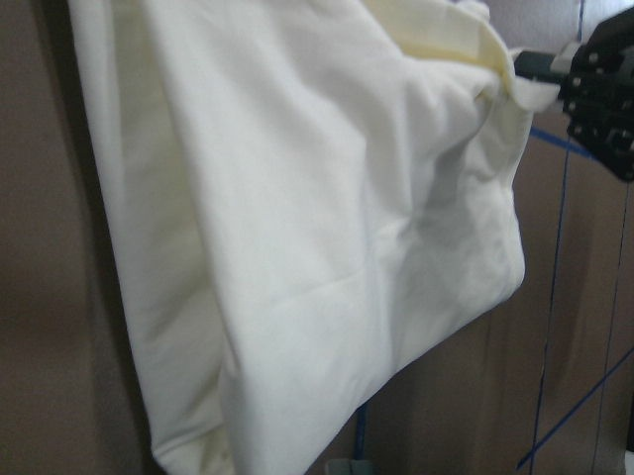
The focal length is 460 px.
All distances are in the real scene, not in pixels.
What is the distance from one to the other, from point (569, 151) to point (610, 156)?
302 millimetres

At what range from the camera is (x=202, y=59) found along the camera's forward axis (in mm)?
172

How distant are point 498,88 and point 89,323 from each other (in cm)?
27.2

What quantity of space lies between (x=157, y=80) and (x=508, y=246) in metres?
0.323

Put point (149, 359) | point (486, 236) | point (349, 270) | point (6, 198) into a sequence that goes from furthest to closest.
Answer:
point (486, 236) > point (349, 270) > point (149, 359) > point (6, 198)

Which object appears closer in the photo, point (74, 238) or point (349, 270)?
point (74, 238)

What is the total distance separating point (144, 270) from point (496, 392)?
42.9 cm

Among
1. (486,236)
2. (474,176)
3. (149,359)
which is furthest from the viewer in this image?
(486,236)

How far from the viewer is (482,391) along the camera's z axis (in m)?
0.464

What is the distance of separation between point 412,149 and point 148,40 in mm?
150

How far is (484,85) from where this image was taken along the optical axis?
28.6 cm

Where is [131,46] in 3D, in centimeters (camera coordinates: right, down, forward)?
(-7.0, -7.3, 17.2)

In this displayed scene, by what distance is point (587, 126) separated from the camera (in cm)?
30.4

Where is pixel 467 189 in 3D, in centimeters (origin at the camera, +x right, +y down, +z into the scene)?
(11.4, -3.9, 35.0)

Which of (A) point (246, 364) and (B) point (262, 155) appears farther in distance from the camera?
(B) point (262, 155)

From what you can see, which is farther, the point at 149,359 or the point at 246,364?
the point at 149,359

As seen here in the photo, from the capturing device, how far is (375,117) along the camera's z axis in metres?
0.234

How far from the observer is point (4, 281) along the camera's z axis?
0.513 ft

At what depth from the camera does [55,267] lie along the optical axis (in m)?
0.168

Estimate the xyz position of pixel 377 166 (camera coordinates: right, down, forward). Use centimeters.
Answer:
(3.3, -4.0, 25.2)

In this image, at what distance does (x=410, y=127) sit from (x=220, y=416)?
177 millimetres

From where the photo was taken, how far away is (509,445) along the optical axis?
0.539 meters

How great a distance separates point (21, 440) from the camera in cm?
16.5
